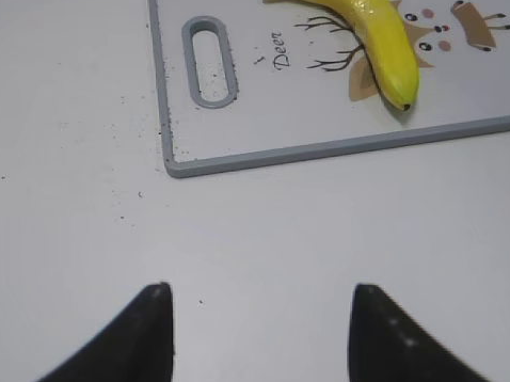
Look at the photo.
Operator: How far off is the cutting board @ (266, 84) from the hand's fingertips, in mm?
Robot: Estimated at 347 mm.
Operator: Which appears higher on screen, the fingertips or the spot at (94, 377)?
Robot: In the frame, the fingertips appear higher than the spot at (94, 377).
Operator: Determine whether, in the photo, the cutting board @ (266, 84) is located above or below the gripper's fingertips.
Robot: In the photo, the cutting board @ (266, 84) is above the gripper's fingertips.
